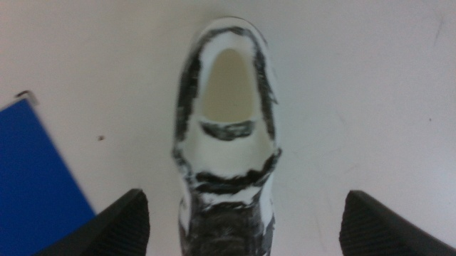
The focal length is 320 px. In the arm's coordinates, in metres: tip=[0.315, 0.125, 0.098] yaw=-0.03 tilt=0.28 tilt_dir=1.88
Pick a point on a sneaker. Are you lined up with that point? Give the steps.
Sneaker: pixel (227, 142)
Where the gripper would land: (247, 190)
Error right in the image ≈ -0.009 m
Error up in the image ≈ 0.023 m
Image right, in the arm's axes = (cos(yaw), sin(yaw)) = (cos(-0.03), sin(-0.03)) = (1.000, -0.030)
Image up, in the arm's axes = (-sin(yaw), cos(yaw)) = (0.030, 1.000)
Move = error right * image right + error up * image up = -0.009 * (1.000, -0.030) + 0.023 * (0.030, 1.000) = (-0.008, 0.023) m
New position = tip + move = (0.315, 0.125) + (-0.008, 0.023) = (0.307, 0.148) m
Distance to move = sqrt((-0.008)^2 + 0.023^2) = 0.024 m
Lined up (within 0.02 m)? 0.024 >= 0.02, so no
